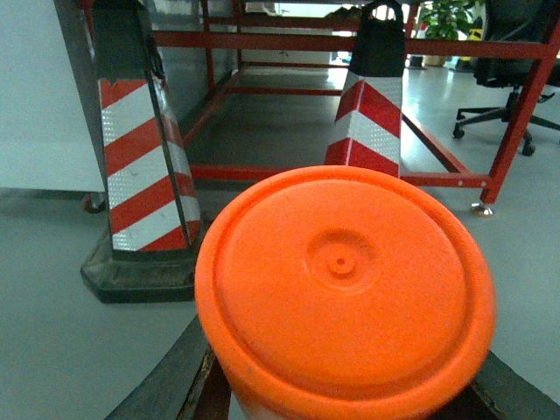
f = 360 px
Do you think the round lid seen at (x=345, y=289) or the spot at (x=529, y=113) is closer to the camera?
the round lid seen at (x=345, y=289)

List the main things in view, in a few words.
Round orange object, striped posts, red metal frame, office chair, plant

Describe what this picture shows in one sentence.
A round orange object is held up close to the camera in an indoor space, with two red-and-white striped posts, a red metal frame and part of an office chair behind it.

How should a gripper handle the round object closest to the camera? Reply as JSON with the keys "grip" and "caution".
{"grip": "hold it by opposite sides of its round rim", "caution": "use gentle, even pressure so the smooth surface doesn't slip"}

